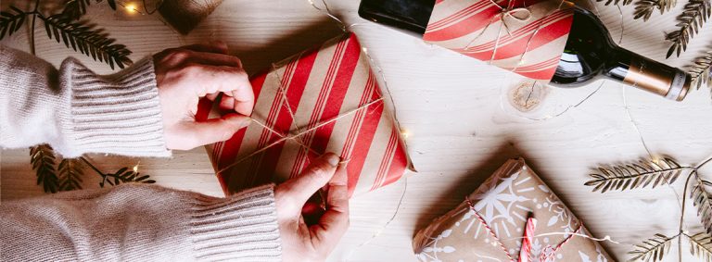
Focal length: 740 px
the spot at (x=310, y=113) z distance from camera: 27 inches.
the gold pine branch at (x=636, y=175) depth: 28 inches.
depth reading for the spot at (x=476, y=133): 28 inches.
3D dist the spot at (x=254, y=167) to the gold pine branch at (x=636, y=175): 14 inches.
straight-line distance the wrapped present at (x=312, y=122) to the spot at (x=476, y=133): 6 inches.
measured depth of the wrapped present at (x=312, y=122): 26 inches.
